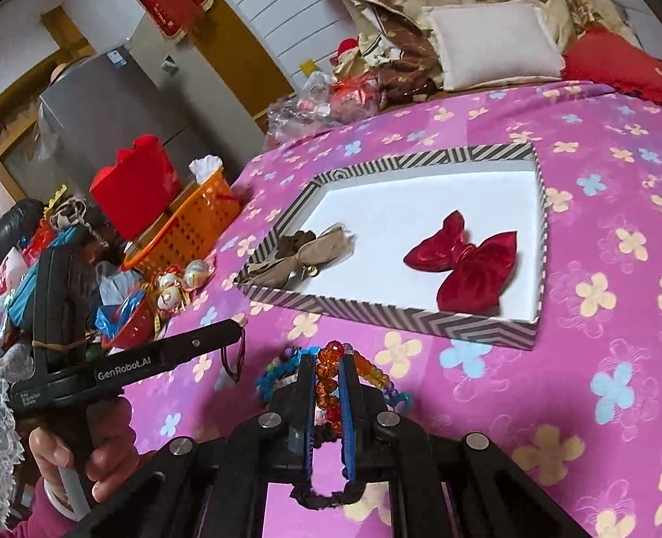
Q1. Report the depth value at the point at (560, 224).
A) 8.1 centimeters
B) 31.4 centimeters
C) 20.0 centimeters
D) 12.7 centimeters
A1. C

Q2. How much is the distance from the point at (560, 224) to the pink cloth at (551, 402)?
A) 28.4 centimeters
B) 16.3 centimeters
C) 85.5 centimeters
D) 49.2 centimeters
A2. B

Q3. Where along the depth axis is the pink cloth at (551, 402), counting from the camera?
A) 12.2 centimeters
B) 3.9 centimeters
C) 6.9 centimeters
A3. A

